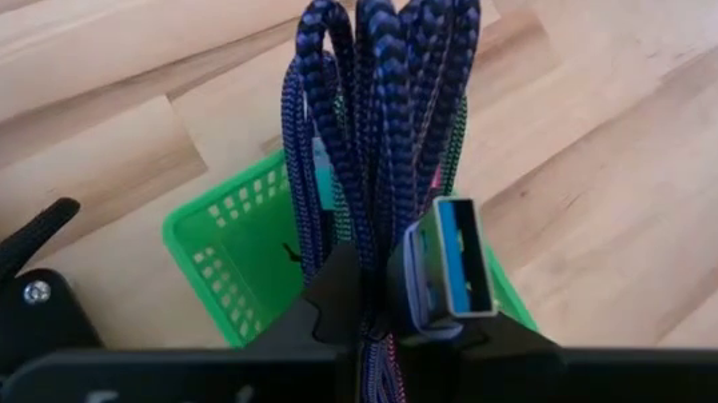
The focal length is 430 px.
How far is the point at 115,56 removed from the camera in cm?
20.9

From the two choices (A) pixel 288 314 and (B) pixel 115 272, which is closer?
(A) pixel 288 314

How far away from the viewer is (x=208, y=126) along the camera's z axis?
0.725ft

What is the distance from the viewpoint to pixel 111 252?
0.666 ft

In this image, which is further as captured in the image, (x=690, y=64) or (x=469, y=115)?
(x=690, y=64)

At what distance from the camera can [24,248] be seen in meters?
0.16

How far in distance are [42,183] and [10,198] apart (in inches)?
0.58

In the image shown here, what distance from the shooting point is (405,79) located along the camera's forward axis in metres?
0.09

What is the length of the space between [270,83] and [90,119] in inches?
3.61

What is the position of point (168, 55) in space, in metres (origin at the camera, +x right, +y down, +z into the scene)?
(-0.099, -0.076, 0.217)

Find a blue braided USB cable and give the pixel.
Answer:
(373,120)

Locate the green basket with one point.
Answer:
(220, 247)

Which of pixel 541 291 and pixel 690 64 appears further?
pixel 690 64

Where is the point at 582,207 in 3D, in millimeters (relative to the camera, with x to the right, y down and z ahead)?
(146, 4, 289)

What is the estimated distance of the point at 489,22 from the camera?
10.94 inches

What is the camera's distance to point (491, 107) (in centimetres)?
27.3

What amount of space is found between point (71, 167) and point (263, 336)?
0.19m

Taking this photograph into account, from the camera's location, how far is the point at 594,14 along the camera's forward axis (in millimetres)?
305

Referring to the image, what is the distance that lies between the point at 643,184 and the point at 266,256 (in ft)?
0.86
